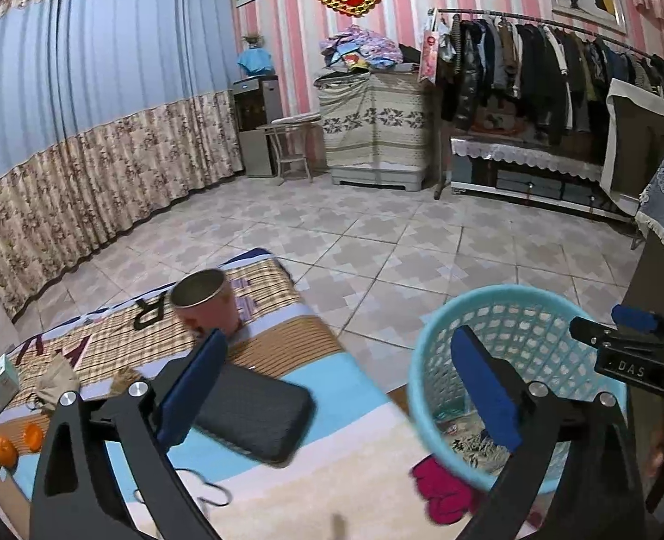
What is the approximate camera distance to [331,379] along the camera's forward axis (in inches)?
10.48

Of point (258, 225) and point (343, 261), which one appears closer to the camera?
point (343, 261)

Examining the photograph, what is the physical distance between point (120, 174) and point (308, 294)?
1969 millimetres

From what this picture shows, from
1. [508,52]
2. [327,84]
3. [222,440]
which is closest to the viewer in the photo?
[222,440]

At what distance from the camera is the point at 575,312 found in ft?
0.822

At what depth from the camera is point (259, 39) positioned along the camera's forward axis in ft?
6.878

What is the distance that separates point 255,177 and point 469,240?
2.219 meters

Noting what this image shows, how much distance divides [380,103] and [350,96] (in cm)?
22.6

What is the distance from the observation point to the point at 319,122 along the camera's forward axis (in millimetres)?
2251

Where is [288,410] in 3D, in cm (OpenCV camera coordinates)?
(-3.8, 12.2, 22.5)

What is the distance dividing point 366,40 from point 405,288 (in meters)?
1.734

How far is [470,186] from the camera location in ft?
5.823

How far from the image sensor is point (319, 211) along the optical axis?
5.966 feet

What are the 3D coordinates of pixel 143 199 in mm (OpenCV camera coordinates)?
(-1655, -587, 2048)

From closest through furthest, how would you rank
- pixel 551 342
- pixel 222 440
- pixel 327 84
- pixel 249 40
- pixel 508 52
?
pixel 222 440 < pixel 551 342 < pixel 508 52 < pixel 327 84 < pixel 249 40

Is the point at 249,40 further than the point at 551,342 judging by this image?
Yes

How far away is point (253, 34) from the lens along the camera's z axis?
2.061 m

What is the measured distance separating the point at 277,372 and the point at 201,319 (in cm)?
9.7

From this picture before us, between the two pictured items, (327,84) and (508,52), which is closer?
(508,52)

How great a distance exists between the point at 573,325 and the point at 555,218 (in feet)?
5.981

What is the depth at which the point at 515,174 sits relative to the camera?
1561 mm

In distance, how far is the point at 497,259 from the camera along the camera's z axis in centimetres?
117.6

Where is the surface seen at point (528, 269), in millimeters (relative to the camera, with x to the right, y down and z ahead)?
(893, 11, 1083)
